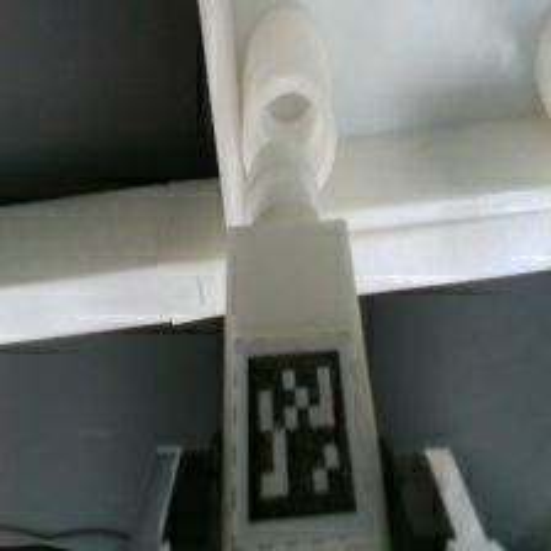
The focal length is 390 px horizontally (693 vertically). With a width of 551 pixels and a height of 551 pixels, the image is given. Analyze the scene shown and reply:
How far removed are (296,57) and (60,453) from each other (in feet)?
0.81

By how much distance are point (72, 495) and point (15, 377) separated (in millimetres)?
91

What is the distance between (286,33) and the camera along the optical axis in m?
0.14

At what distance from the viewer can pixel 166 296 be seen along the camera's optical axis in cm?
16.6

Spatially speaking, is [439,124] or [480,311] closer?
[439,124]

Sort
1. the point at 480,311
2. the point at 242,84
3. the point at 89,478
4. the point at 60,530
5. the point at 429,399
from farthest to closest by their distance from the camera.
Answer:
the point at 60,530 → the point at 89,478 → the point at 429,399 → the point at 480,311 → the point at 242,84

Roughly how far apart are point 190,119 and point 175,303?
0.04 meters

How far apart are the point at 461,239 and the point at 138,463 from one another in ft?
0.78

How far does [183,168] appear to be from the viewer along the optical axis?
175mm

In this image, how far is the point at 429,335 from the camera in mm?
234

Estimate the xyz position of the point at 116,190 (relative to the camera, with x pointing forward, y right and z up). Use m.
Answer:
(0.179, -0.075, 0.021)

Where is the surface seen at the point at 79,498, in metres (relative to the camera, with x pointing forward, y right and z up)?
(0.310, -0.158, -0.102)

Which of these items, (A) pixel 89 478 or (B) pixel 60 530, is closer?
(A) pixel 89 478

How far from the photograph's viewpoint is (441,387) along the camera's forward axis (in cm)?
25.8

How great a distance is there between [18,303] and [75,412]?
0.361 feet

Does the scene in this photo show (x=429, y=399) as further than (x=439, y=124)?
Yes

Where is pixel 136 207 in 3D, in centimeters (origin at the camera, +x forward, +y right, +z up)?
(17.4, -6.4, 1.6)

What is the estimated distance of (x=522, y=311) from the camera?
0.745ft

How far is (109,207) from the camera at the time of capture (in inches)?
6.88

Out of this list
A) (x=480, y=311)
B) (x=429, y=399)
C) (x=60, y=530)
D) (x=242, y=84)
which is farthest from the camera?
(x=60, y=530)

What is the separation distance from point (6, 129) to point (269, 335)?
147 mm

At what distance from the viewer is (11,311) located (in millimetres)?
164

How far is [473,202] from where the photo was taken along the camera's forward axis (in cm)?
15.3
